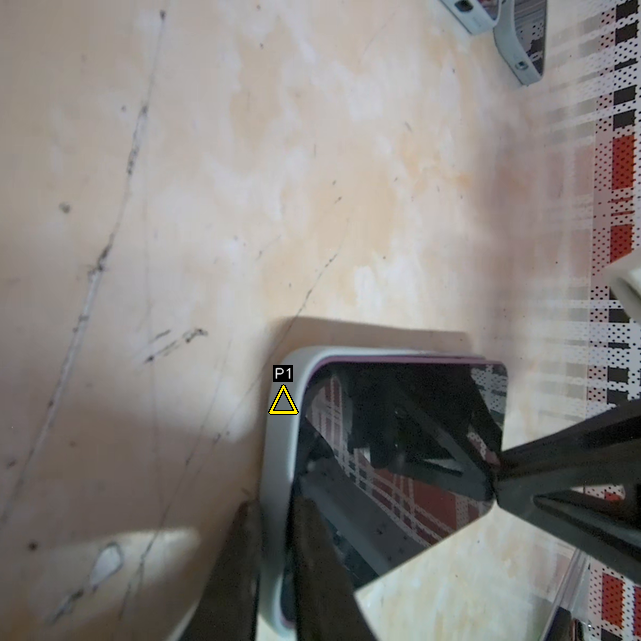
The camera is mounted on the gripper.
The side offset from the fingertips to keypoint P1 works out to 0.3 centimeters to the right.
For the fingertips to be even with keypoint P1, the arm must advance 1.6 centimeters.
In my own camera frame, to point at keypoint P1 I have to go up.
